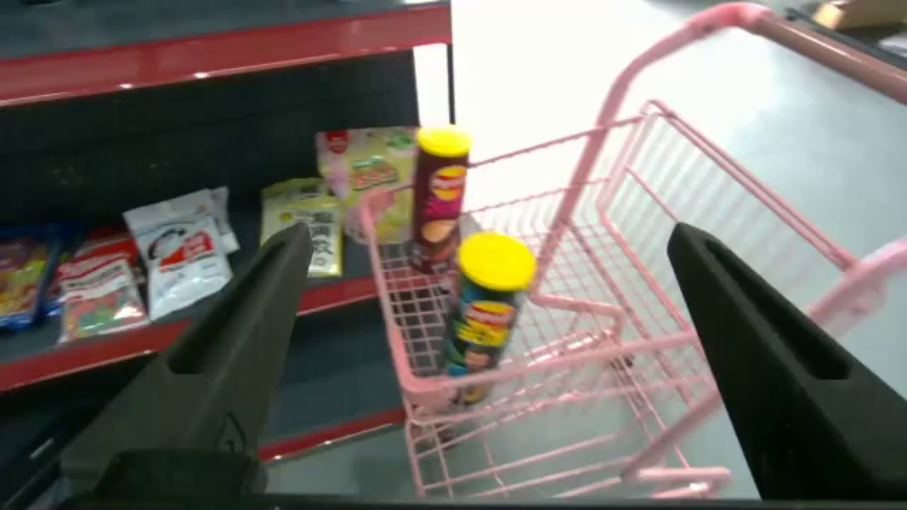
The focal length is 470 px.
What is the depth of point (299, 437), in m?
0.971
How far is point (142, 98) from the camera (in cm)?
74.1
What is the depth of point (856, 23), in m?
2.401
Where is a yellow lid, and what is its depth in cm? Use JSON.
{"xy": [496, 257], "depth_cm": 39.2}
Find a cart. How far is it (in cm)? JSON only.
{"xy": [577, 439], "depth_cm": 106.1}
